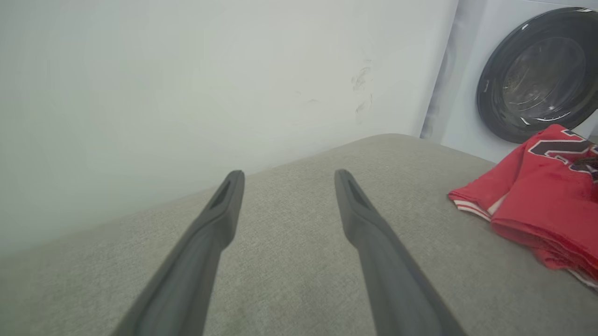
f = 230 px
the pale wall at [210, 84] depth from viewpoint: 44.3 centimeters
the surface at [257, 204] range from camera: 30.3 centimeters
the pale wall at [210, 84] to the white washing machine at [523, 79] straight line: 109.4 centimeters
